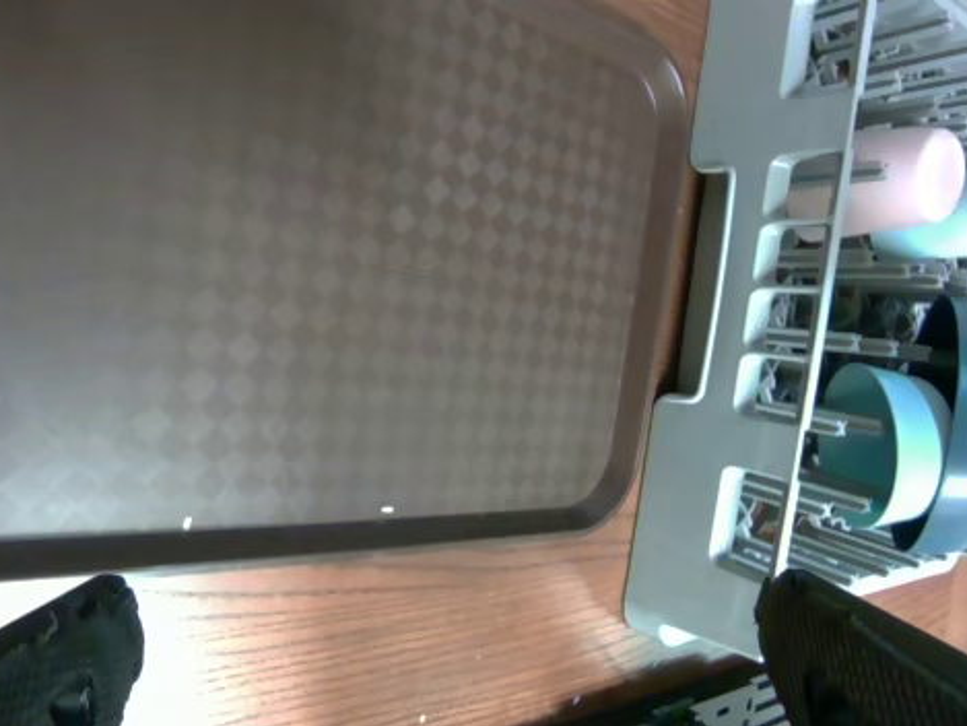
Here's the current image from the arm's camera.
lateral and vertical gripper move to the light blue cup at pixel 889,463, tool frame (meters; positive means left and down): [-0.288, 0.169]
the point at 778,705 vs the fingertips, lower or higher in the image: lower
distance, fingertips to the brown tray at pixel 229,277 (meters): 0.229
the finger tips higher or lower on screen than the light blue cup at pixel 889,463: lower
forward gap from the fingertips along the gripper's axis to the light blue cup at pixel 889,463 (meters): 0.290
